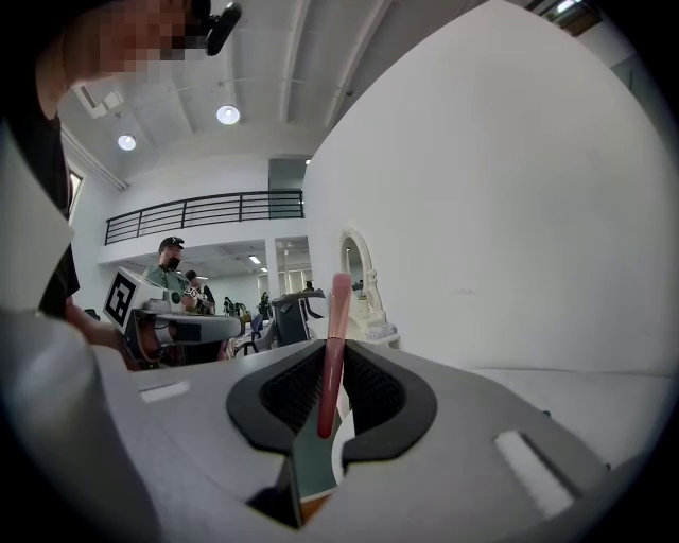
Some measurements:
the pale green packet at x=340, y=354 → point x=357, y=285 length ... Can't see any pale green packet.
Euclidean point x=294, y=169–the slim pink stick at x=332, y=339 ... 5.59 m.
